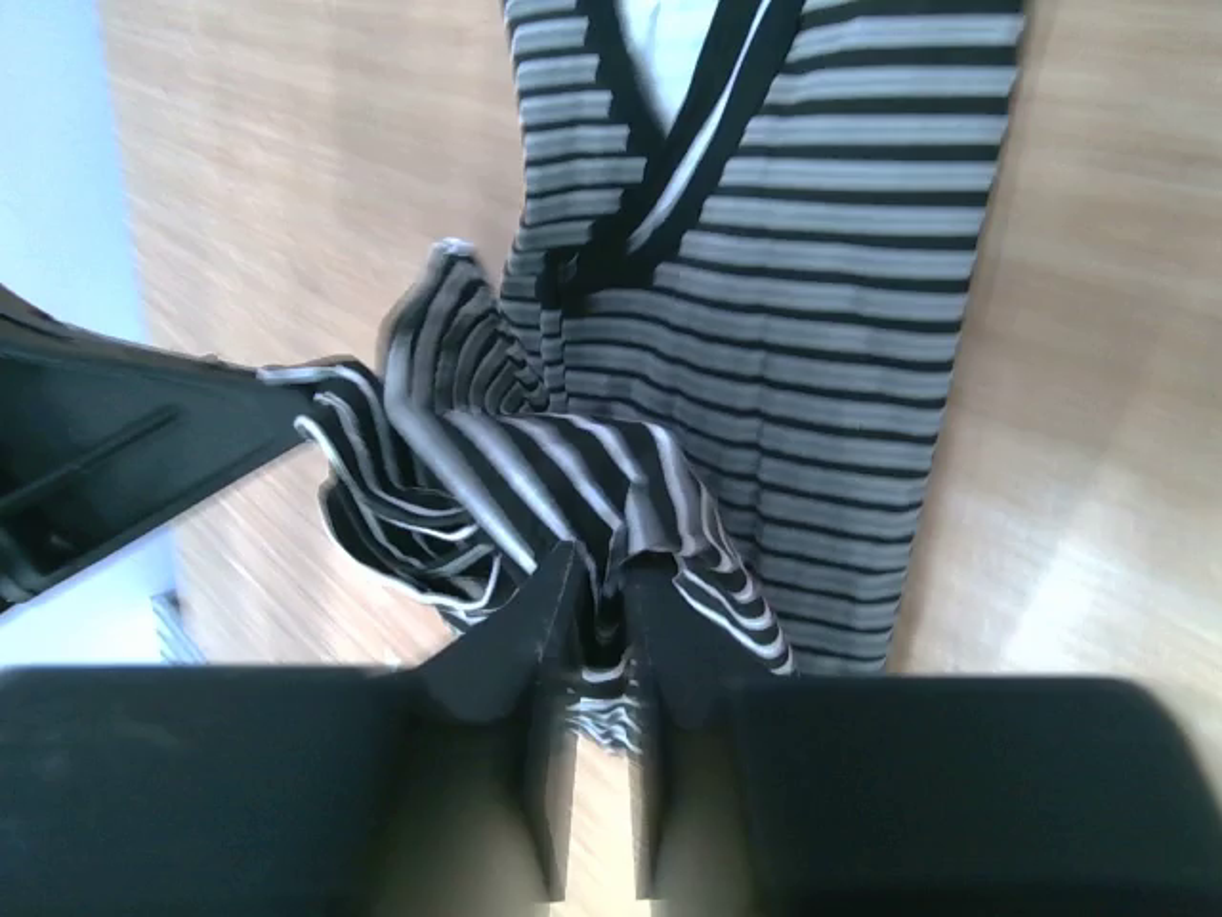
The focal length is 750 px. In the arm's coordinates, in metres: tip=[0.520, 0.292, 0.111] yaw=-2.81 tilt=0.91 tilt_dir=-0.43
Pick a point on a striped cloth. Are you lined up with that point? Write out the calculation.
Striped cloth: pixel (451, 530)
Spot straight below the gripper: (797, 463)
Error right in the picture: about -0.058 m
Error up in the picture: about -0.014 m
Picture right, in the arm's axes = (cos(yaw), sin(yaw)) = (cos(-2.81), sin(-2.81)) = (-0.946, -0.326)
Picture up, in the arm's axes = (-sin(yaw), cos(yaw)) = (0.326, -0.946)
Move = error right * picture right + error up * picture up = -0.058 * (-0.946, -0.326) + (-0.014) * (0.326, -0.946) = (0.050, 0.032) m
Target = tip + move = (0.520, 0.292) + (0.050, 0.032) = (0.570, 0.324) m
Distance to move = sqrt(0.050^2 + 0.032^2) = 0.059 m
Lined up (within 0.02 m)? 0.059 >= 0.02, so no
